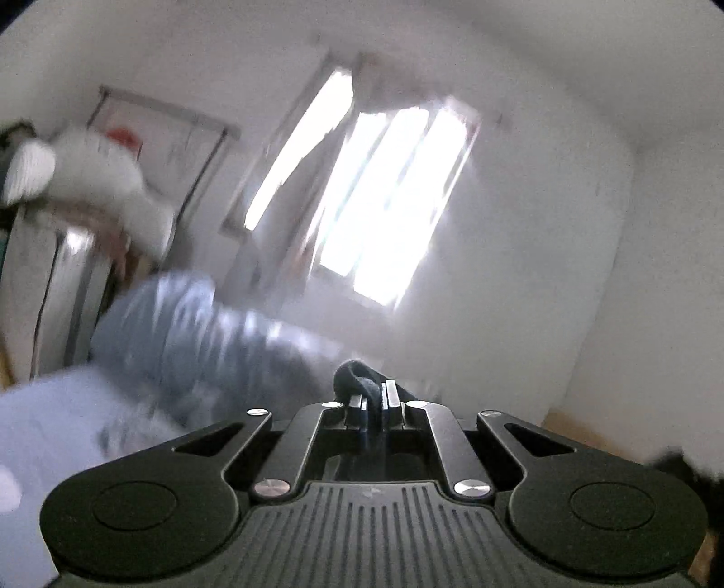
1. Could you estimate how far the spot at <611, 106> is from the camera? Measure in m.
About 1.414 m
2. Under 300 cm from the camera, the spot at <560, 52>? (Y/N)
Y
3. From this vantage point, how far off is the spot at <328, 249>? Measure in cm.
About 152.9 cm
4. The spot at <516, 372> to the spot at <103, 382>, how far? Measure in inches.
About 67.0 in
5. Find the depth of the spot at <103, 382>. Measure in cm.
About 63.5 cm
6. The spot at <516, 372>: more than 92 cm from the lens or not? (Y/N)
Y
